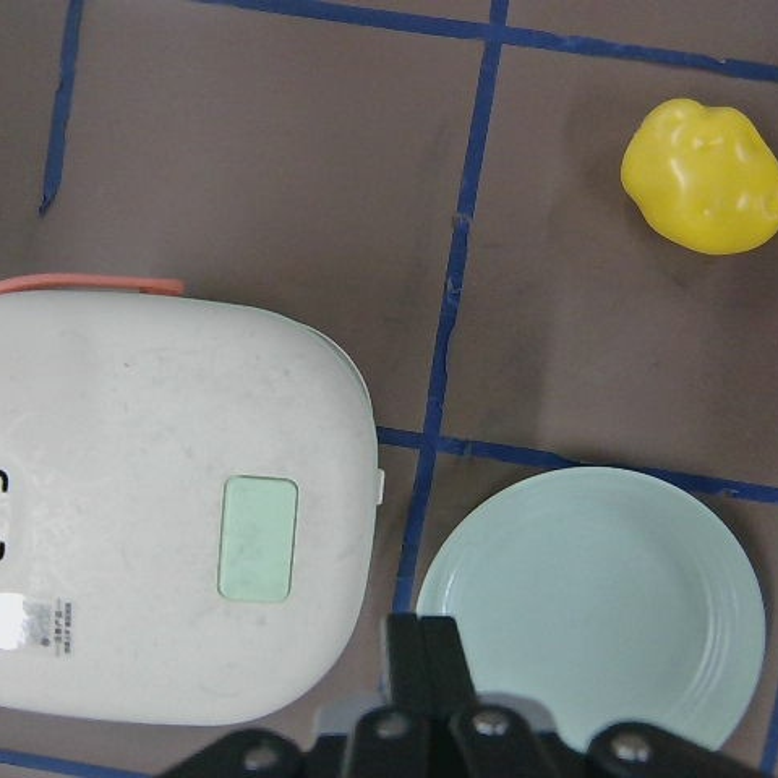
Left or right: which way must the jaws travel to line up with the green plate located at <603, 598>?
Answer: Right.
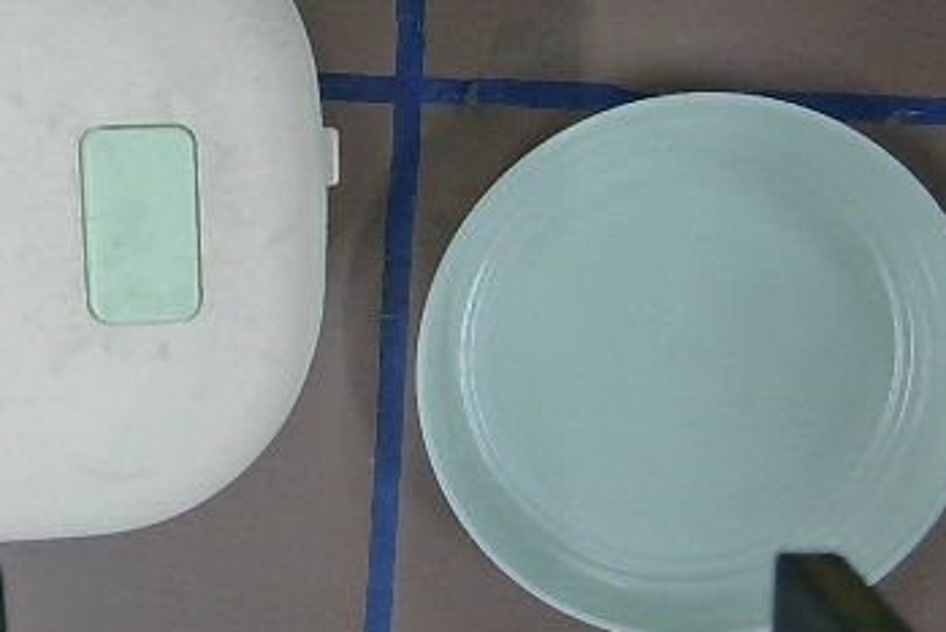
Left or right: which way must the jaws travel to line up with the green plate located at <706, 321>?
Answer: Right.
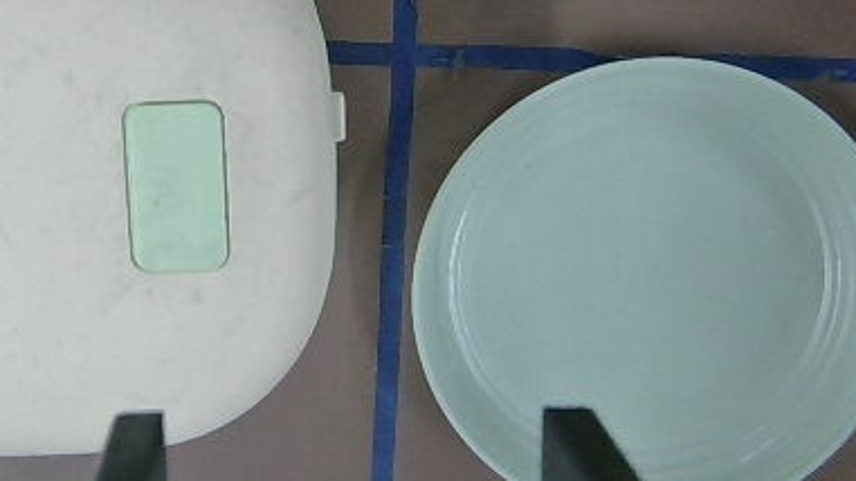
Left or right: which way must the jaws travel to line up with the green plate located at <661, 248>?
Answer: Right.
